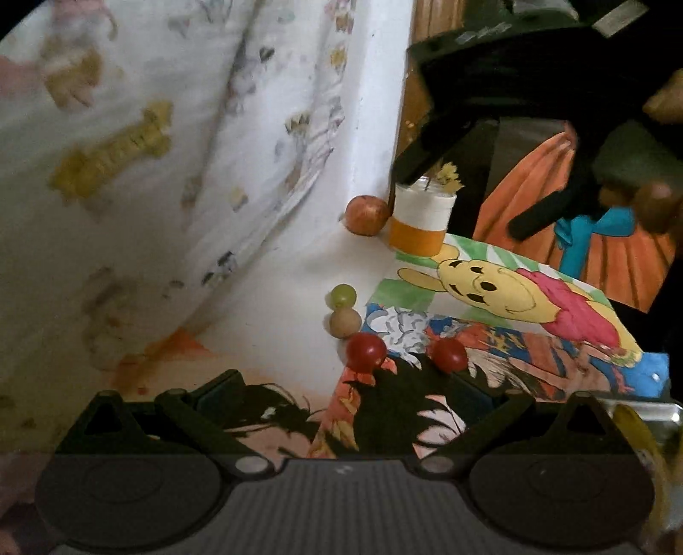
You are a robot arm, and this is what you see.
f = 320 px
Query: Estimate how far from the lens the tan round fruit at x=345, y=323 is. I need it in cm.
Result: 25.9
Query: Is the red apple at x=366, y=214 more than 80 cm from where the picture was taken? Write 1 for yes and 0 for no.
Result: 0
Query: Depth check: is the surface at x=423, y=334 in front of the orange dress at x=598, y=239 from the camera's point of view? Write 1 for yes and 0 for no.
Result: 1
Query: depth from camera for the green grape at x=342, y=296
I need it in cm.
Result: 29.4
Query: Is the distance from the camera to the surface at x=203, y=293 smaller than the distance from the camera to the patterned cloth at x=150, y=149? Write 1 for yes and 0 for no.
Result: 0
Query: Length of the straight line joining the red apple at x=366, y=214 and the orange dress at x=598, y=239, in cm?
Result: 58.4
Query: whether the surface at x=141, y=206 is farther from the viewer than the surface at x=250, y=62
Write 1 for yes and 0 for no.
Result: 0
